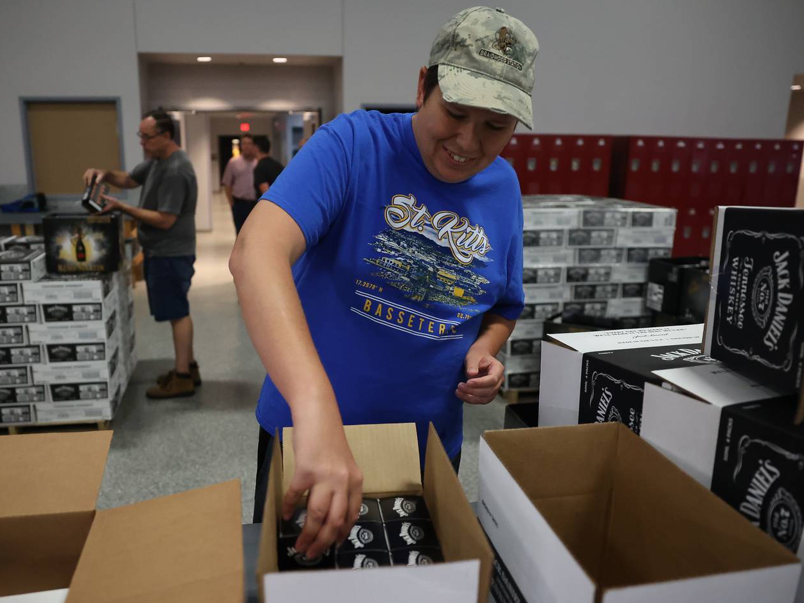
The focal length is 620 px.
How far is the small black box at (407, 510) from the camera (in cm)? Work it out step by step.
Edge pixels: (380, 509), (426, 506)
True size ≈ 7.2 cm
Size in pixels = √((426 - 380)² + (509 - 506)²) = 46 px
Distance from the camera = focal length · true size / size in pixels = 620 · 7.2 / 46 = 97.0 cm
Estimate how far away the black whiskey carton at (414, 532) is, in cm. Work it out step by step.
Edge pixels: (386, 537), (435, 533)
True size ≈ 7.2 cm
Size in pixels = √((435 - 386)² + (537 - 533)²) = 49 px
Distance from the camera = focal length · true size / size in pixels = 620 · 7.2 / 49 = 91.1 cm
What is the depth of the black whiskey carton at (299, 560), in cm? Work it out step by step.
Edge pixels: (277, 554), (334, 554)
True size ≈ 7.7 cm
Size in pixels = 334 - 277 = 57 px
Distance from the camera = focal length · true size / size in pixels = 620 · 7.7 / 57 = 83.8 cm
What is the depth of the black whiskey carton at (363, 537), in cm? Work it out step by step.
Edge pixels: (338, 548), (387, 546)
True size ≈ 7.1 cm
Size in pixels = √((387 - 338)² + (548 - 546)²) = 49 px
Distance from the camera = focal length · true size / size in pixels = 620 · 7.1 / 49 = 89.8 cm
